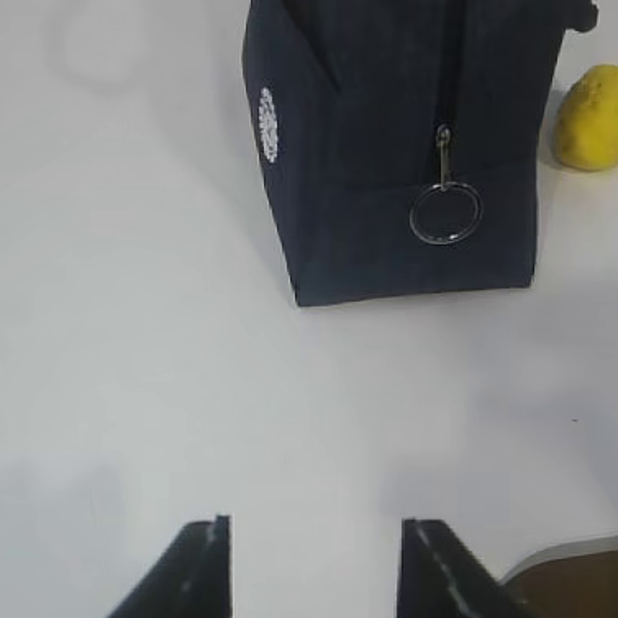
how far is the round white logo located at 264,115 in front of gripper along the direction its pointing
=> 31.7 cm
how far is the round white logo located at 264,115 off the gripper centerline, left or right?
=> left 2.2 cm
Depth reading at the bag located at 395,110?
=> 30.8 cm
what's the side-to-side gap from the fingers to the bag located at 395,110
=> right 3.3 cm
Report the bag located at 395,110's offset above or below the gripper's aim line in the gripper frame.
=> up 5.3 cm
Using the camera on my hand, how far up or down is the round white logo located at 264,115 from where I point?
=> up 4.5 cm
